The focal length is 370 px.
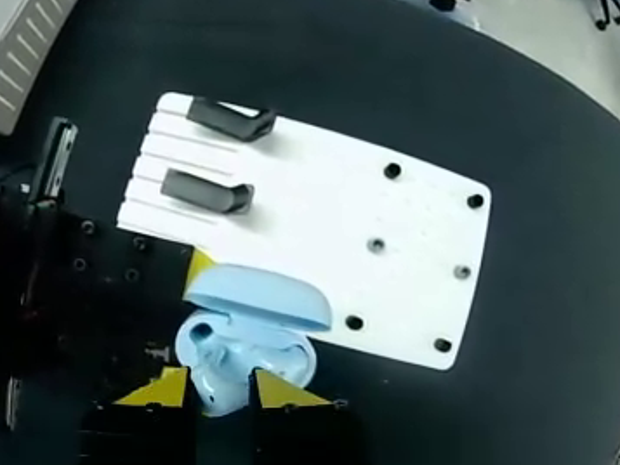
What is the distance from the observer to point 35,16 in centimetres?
23.4

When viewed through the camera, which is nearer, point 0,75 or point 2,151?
point 0,75

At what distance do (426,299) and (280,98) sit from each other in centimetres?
20.4

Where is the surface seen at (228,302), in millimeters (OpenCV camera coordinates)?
(-25, 22, 110)

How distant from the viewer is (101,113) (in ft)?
0.91

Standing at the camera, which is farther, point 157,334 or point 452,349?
point 452,349

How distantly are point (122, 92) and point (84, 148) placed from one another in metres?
0.06

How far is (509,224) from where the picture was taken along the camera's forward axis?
30.8cm

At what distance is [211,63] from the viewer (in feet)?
0.97

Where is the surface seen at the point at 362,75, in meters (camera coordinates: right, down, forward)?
(0.052, -0.139, 0.308)

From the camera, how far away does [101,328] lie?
0.11 m

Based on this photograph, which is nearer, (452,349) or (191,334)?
(191,334)

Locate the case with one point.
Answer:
(242, 358)

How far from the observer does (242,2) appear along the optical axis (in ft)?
1.01

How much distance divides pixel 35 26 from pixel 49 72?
0.05 meters

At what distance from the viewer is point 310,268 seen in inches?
10.86

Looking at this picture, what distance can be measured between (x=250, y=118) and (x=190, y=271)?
16.9 cm

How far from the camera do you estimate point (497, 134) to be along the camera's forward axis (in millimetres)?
318
